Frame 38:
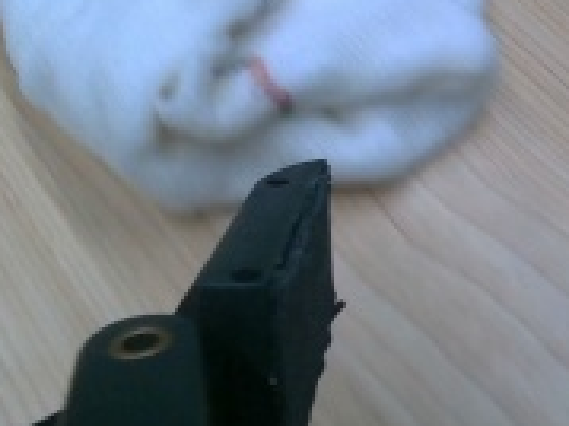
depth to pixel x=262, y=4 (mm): 170
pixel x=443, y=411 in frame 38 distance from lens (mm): 156
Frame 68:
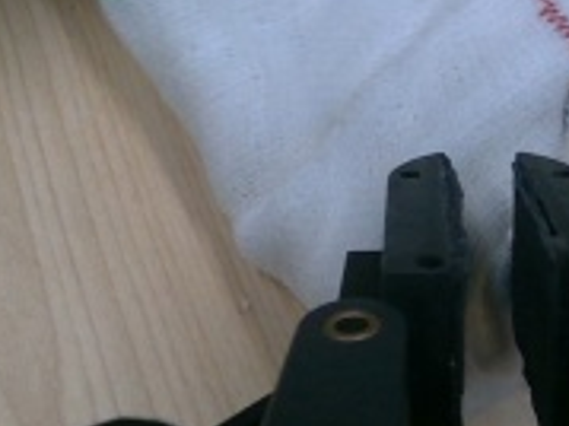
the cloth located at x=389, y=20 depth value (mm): 116
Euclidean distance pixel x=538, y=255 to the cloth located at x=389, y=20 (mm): 56
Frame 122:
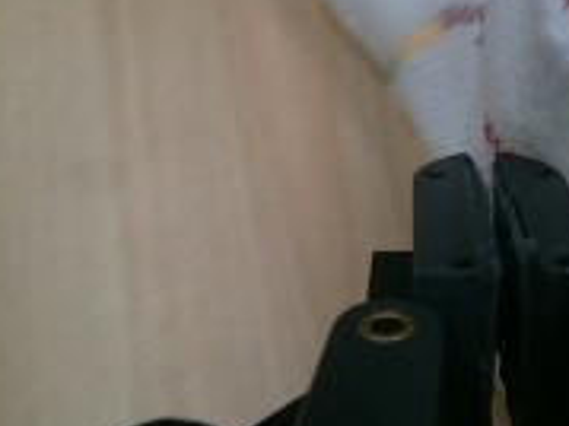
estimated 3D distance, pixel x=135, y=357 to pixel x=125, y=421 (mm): 11
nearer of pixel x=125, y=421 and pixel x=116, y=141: pixel x=125, y=421
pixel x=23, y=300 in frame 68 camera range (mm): 142
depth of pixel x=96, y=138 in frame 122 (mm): 158
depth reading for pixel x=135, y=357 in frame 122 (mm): 140
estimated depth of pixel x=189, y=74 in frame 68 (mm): 119
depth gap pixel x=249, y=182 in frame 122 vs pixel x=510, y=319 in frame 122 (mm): 70
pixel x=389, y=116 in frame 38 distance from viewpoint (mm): 177
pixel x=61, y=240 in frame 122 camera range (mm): 151
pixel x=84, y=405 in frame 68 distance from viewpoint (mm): 134
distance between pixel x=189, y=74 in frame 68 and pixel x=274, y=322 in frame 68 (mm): 50
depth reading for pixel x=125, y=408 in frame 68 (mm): 134
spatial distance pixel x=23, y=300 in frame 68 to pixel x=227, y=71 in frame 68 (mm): 60
